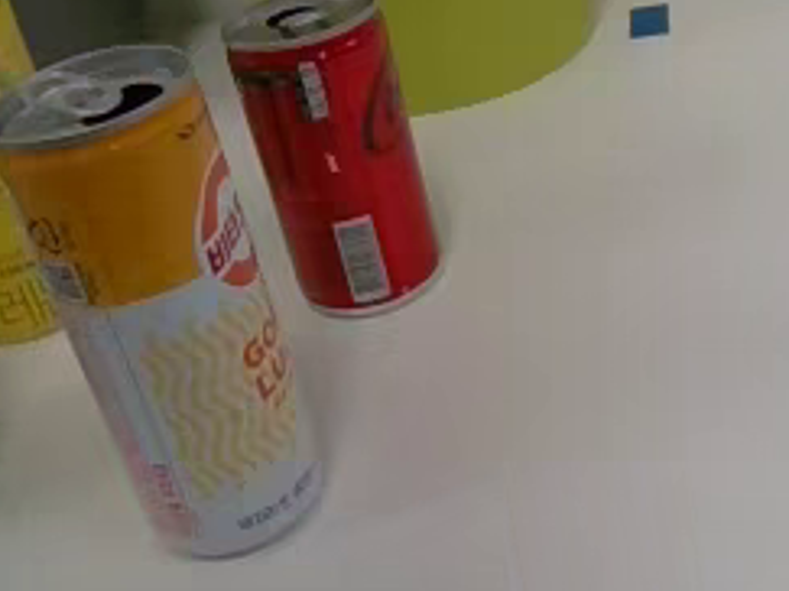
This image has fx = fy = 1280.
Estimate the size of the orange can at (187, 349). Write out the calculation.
True size ≈ 13.8 cm
Endpoints: (72, 61), (264, 540)
Apparent size = √((264 − 72)² + (540 − 61)²) = 516 px
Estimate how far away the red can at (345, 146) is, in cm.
41.8
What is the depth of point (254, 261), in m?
0.333
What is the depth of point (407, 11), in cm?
55.0
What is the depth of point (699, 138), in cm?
50.5
